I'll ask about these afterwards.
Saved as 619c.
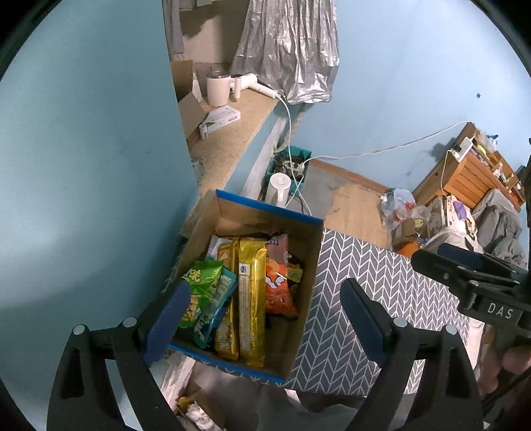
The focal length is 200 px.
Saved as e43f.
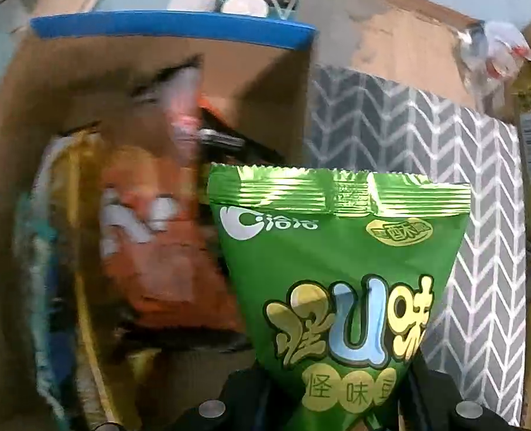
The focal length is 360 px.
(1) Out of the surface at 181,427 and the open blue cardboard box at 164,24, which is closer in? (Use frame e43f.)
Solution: surface at 181,427
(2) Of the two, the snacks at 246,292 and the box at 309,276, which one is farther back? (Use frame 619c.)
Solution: box
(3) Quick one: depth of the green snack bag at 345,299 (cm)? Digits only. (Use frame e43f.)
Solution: 7.9
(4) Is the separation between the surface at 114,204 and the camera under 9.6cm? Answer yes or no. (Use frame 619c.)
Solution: no
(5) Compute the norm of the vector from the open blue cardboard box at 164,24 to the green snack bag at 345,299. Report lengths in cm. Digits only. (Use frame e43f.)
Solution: 22.7
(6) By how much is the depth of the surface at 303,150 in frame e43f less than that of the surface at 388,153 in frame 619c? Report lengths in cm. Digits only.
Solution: 101.1
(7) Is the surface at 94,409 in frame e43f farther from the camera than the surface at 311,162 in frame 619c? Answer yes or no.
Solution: no
